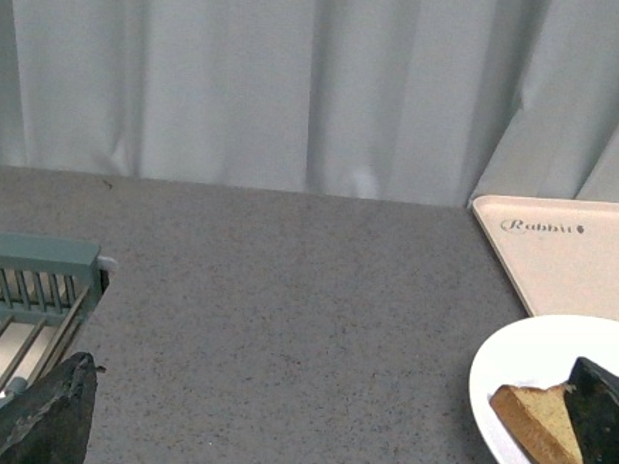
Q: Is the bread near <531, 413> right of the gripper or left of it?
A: right
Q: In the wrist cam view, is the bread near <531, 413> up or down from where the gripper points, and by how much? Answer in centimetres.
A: 19.5 cm down
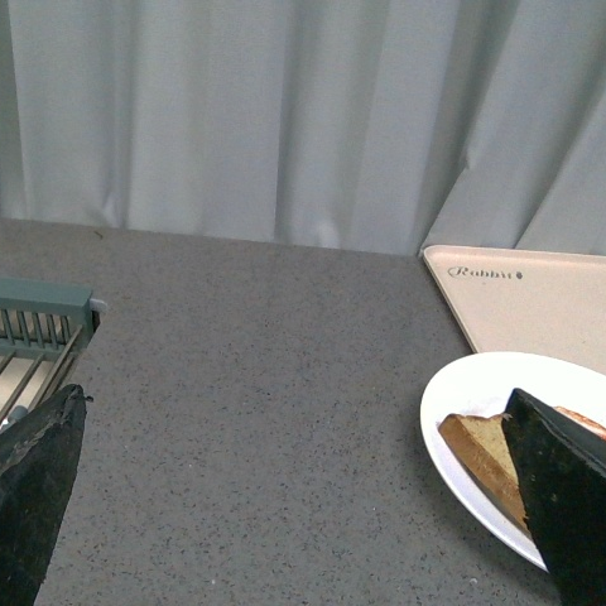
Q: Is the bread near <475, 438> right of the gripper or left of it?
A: right
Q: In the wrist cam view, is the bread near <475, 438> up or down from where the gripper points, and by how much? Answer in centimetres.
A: 19.5 cm down
